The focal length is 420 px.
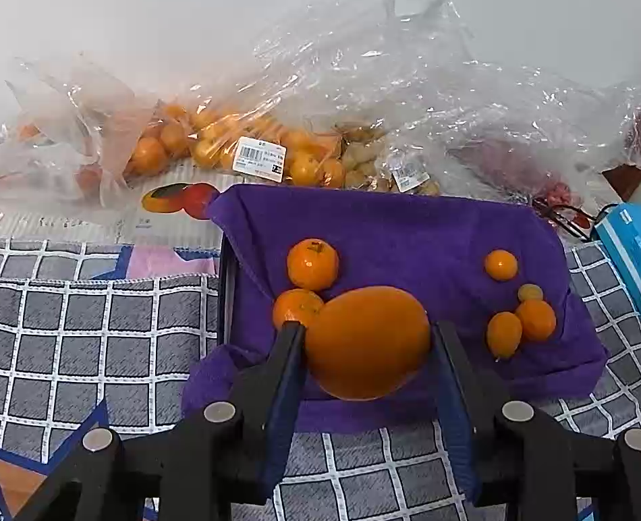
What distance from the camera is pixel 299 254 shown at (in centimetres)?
33.4

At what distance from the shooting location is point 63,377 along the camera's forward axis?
0.876 feet

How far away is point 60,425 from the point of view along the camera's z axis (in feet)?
0.794

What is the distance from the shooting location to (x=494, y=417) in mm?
76

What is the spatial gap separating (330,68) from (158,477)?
1.310 feet

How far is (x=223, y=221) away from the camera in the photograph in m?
0.340

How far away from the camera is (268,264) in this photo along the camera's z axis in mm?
362

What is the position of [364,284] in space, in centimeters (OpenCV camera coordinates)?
(3.8, 2.1, 36.2)

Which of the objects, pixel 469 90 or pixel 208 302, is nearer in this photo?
pixel 208 302

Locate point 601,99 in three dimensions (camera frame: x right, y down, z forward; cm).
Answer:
(25.6, -14.5, 29.6)

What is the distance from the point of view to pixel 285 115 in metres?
0.410

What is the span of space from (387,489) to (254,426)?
230 mm

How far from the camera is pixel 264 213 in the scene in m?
0.375

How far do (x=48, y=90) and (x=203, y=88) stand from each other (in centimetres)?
19.1

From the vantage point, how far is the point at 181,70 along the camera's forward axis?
42.5cm

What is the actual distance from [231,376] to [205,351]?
52mm

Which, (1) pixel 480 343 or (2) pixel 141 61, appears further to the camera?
(2) pixel 141 61

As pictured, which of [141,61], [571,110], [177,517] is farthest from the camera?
[141,61]

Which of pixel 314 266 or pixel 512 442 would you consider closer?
pixel 512 442

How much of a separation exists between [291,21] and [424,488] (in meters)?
0.407

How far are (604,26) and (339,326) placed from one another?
602 millimetres

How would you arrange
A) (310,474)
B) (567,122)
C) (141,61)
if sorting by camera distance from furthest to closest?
1. (141,61)
2. (567,122)
3. (310,474)

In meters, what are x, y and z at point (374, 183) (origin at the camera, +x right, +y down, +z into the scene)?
(0.056, -0.080, 0.423)
